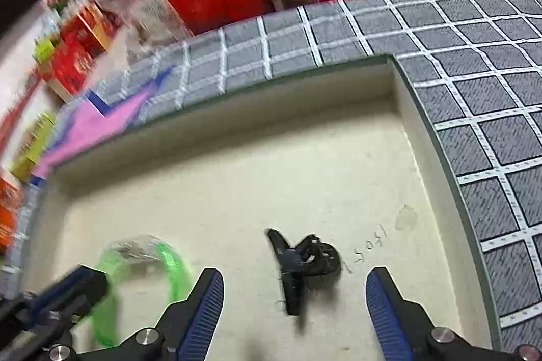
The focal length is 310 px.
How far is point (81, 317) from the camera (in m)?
0.132
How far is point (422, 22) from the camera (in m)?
0.232
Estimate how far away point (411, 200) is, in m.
0.155
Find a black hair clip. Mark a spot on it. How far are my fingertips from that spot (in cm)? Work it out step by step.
Where the fingertips would meet: pixel (295, 283), depth ~ 12.9 cm
Black hair clip: pixel (302, 262), depth ~ 13.8 cm
Ahead = object depth - fingertip depth = 13.8 - 12.9 = 0.9 cm
Right of the fingertips ~ 0.3 cm
Down from the fingertips ~ -0.8 cm
Total distance = sqrt(ahead**2 + right**2 + down**2) = sqrt(0.9**2 + 0.3**2 + (-0.8)**2) = 1.2 cm
